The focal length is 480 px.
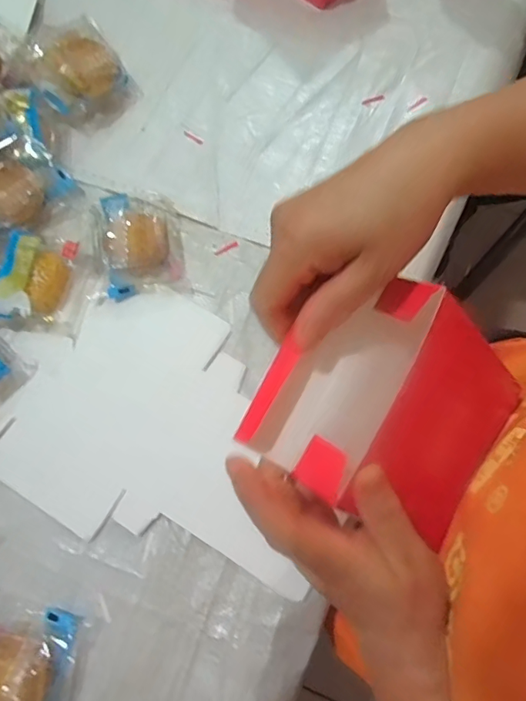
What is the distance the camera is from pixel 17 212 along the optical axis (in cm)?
49.0

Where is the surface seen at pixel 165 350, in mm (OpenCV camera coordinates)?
(-97, 1, 474)

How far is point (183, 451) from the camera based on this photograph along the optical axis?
17.54 inches

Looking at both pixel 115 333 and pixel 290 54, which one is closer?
pixel 115 333

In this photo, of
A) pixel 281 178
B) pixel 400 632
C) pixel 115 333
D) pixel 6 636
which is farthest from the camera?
pixel 281 178

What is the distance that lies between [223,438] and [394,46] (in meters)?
0.51

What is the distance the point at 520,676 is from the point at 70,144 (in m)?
0.60

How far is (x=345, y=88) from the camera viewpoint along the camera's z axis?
22.45 inches

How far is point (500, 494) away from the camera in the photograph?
0.25 meters

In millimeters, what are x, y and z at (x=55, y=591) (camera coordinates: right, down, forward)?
(-181, 210, 404)

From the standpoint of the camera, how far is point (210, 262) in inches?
19.74

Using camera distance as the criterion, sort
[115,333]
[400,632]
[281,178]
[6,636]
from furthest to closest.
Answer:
[281,178] → [115,333] → [6,636] → [400,632]

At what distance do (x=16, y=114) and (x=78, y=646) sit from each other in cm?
52.5

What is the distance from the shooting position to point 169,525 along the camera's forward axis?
0.42 metres

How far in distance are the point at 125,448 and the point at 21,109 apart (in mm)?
377

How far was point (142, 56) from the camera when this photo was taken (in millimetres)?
591

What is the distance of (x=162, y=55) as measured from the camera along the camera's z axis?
0.59m

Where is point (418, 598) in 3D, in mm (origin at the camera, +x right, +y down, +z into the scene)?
(81, 129, 246)

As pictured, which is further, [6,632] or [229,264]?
[229,264]

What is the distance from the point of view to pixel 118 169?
21.13 inches

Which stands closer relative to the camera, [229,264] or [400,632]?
[400,632]

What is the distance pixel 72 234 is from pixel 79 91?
0.16 m

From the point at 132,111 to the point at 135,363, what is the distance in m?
0.31
